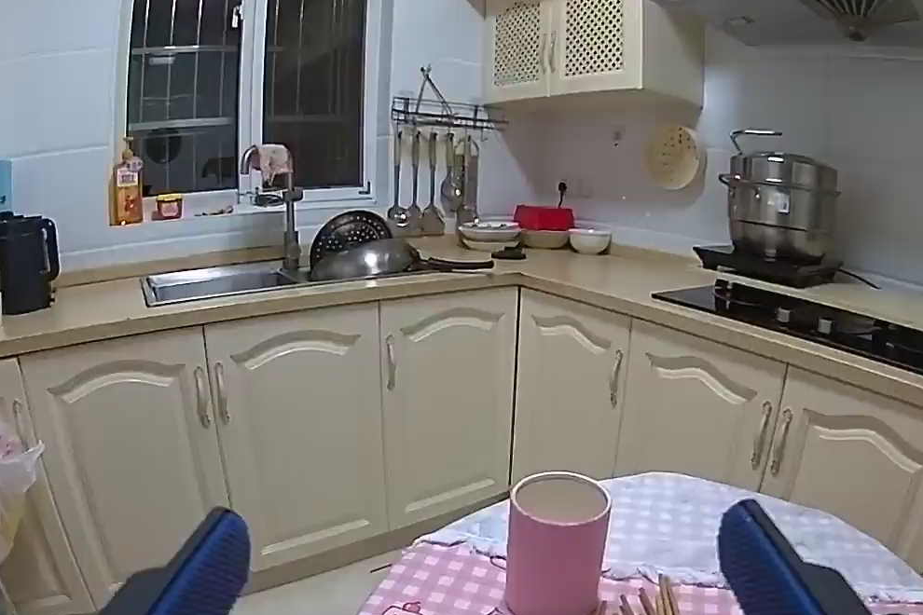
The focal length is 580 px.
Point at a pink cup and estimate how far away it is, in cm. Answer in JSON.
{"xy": [551, 584], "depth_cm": 42.5}
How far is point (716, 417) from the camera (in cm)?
113.6
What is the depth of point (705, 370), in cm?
114.7
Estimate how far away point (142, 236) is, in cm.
147.3
